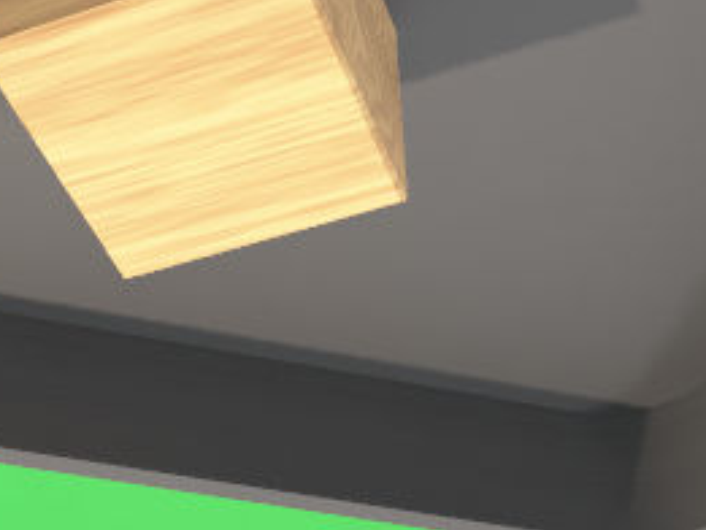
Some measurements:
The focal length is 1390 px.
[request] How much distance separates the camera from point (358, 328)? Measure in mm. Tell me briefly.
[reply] Close to 281 millimeters.
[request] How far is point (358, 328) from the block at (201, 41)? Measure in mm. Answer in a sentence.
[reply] It comes to 112 millimeters.
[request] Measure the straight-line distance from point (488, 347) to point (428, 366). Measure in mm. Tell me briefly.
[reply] Roughly 13 millimeters in a straight line.
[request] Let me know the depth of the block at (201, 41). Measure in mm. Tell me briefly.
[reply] Around 179 millimeters.
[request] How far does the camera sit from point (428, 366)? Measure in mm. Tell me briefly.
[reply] Estimated at 289 millimeters.
